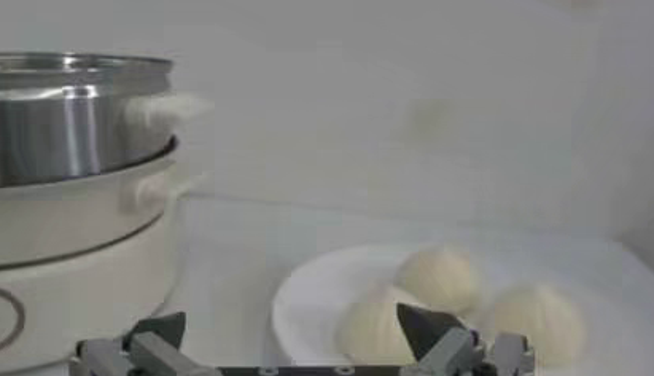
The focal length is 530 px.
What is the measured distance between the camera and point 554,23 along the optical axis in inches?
27.19

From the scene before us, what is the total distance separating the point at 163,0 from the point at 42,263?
0.501 m

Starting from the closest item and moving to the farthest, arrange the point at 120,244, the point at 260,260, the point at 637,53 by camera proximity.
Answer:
the point at 120,244
the point at 260,260
the point at 637,53

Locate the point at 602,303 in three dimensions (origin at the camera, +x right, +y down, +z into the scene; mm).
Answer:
(253, 107, 511)

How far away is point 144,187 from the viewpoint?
39.5 centimetres

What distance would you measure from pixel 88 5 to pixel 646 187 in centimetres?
82.1

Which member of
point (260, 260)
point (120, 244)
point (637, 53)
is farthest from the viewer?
point (637, 53)

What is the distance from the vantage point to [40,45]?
774 millimetres

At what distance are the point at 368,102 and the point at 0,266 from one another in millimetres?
516

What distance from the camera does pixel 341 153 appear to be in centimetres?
76.0

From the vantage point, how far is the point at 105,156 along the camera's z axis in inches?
14.53

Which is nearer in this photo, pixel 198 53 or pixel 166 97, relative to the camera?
pixel 166 97

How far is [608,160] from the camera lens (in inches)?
28.74

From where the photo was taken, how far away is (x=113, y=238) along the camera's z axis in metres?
0.395

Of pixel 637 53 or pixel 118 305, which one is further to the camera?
pixel 637 53

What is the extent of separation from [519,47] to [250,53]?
0.355 metres

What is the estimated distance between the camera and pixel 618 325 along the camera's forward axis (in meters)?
0.477

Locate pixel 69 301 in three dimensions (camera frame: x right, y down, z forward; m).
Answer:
(-0.195, 0.086, 0.375)

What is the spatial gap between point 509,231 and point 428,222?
0.357 feet

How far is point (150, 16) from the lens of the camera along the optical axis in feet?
2.446

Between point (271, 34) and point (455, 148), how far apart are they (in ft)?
0.984

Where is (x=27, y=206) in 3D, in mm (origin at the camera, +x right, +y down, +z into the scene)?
(-204, 12, 337)

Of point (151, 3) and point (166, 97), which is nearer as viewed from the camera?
point (166, 97)
